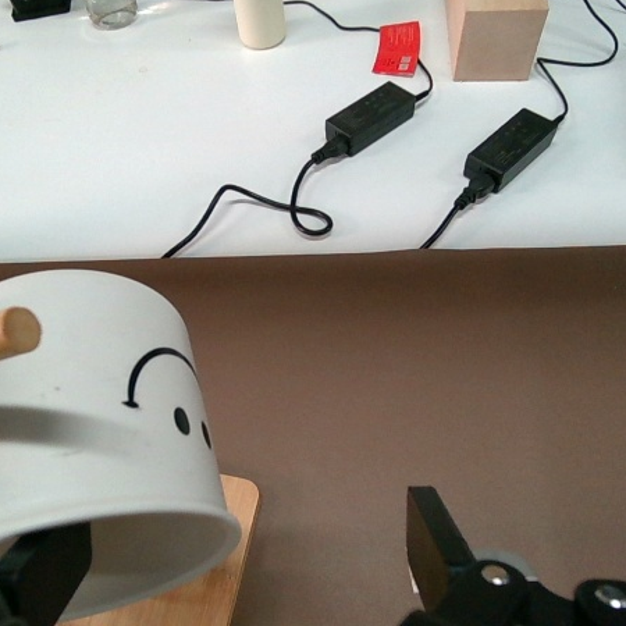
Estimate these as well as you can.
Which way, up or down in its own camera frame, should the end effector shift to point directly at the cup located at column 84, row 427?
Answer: up
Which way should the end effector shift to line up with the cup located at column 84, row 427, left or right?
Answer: left
